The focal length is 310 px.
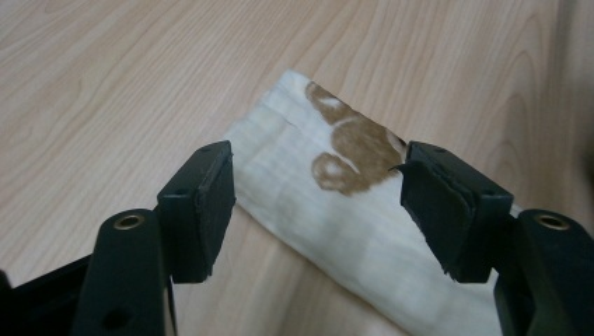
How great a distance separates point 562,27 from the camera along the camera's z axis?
0.692 feet

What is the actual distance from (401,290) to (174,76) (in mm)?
169

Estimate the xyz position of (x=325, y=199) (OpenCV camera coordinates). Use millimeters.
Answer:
(14, 16, 152)

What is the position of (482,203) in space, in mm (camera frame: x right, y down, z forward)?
(42, 8, 69)

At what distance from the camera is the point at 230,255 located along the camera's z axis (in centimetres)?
14.0

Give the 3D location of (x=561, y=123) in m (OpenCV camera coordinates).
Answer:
(0.154, -0.026, 0.176)

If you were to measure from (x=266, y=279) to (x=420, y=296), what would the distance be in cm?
6.9

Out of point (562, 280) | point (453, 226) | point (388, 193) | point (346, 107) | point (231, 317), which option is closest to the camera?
point (562, 280)

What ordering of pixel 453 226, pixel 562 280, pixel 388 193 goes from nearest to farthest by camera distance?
pixel 562 280
pixel 453 226
pixel 388 193

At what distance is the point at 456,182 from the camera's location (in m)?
0.076

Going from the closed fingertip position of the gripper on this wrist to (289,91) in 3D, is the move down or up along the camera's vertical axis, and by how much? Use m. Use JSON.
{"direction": "up", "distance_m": 0.047}

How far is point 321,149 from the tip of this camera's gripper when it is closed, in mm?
54

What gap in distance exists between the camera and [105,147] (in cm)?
16.1

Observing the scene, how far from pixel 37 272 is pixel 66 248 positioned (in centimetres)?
1.4

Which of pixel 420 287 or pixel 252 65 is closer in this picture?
pixel 420 287

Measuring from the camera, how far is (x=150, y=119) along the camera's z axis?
169 millimetres

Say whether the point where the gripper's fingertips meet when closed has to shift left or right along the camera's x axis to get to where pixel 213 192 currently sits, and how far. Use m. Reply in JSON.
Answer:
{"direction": "left", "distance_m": 0.032}

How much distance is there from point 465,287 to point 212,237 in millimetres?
119

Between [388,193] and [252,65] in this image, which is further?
[252,65]

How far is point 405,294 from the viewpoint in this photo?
135 mm

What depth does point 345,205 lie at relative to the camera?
151 mm

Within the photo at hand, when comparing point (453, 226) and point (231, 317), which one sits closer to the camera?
point (453, 226)

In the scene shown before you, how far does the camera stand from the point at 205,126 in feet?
0.551

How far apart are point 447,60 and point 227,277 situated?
184 millimetres

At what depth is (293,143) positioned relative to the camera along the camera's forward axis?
0.165m

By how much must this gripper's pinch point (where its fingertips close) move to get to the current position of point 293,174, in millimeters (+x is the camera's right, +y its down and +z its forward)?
(-12, 1, 46)

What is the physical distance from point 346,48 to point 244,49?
0.215ft
